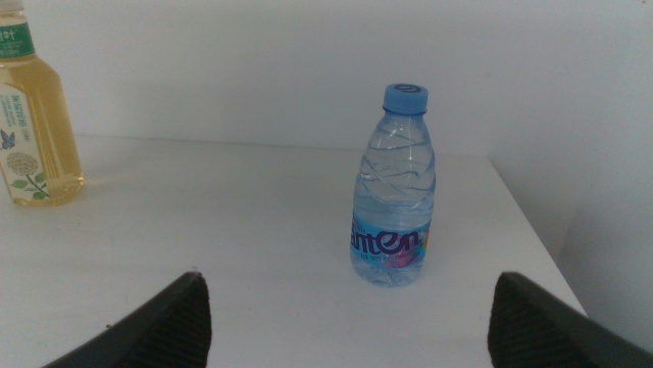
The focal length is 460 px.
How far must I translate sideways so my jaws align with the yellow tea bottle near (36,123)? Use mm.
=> left 284 mm
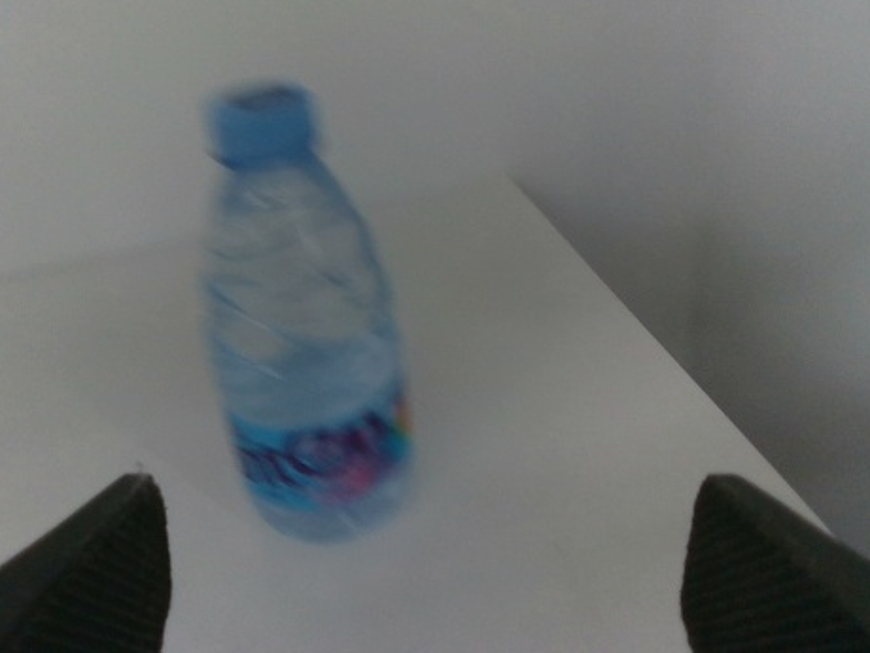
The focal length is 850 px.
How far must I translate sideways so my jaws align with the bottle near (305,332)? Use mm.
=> left 31 mm
